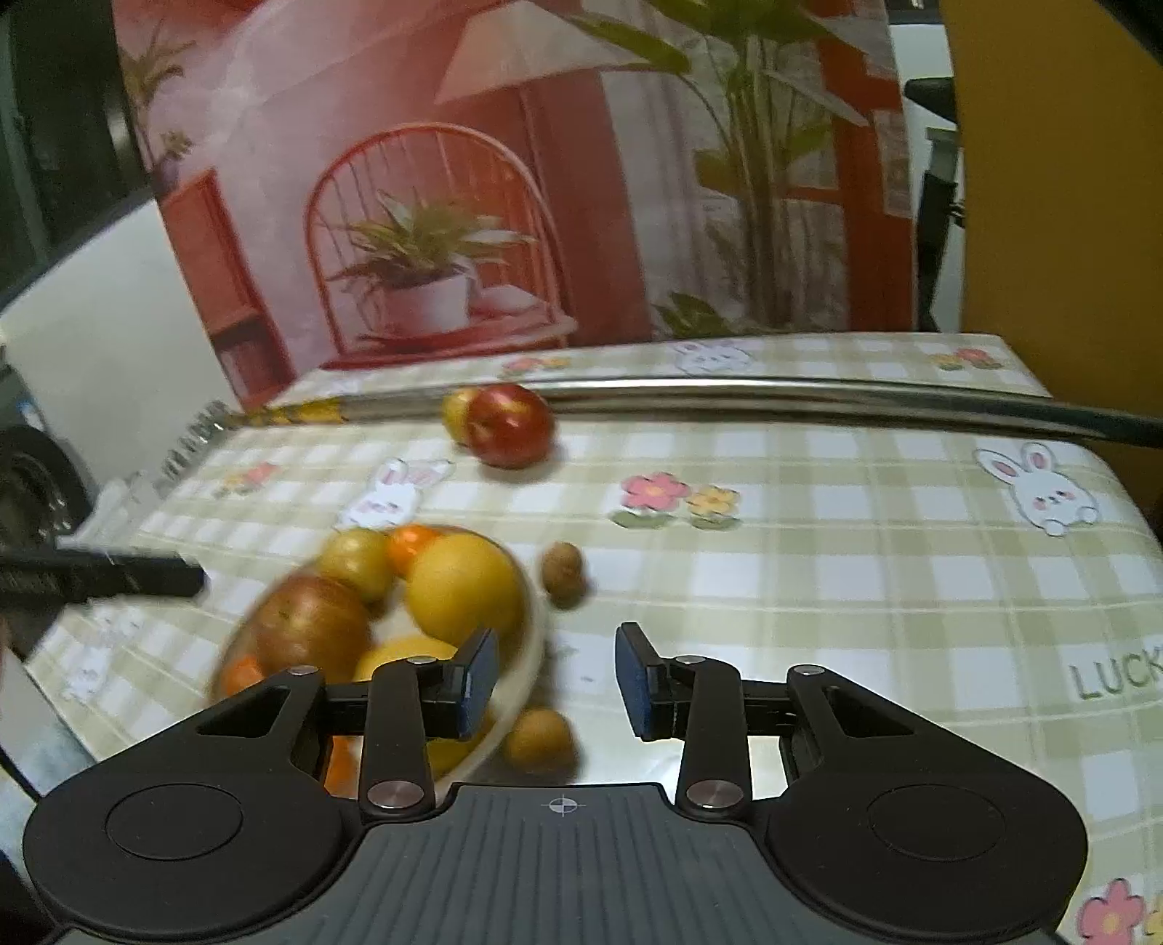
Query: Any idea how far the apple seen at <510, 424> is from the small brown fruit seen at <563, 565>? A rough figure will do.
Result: 135 millimeters
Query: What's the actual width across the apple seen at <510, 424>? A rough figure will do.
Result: 68 millimeters
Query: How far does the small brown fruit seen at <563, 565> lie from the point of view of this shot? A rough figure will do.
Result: 293 millimeters
